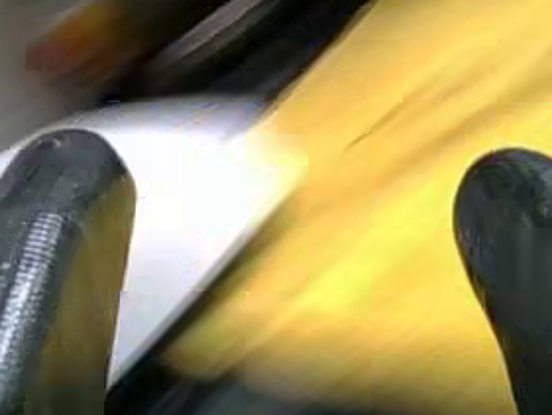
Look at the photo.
### camera to the spot at pixel column 527, row 378 distance pls
(Unit: mm) Answer in a sentence.
The spot at pixel column 527, row 378 has a depth from the camera of 89 mm.

### Find the depth of the spot at pixel column 36, row 284. (Unit: mm) Answer in a sentence.
The distance from the camera to the spot at pixel column 36, row 284 is 68 mm.

### which is nearer, the spot at pixel column 128, row 193 or the spot at pixel column 207, row 309
Answer in a sentence.
Comparing how far the spot at pixel column 128, row 193 and the spot at pixel column 207, row 309 are from the camera, the nearer is the spot at pixel column 128, row 193.

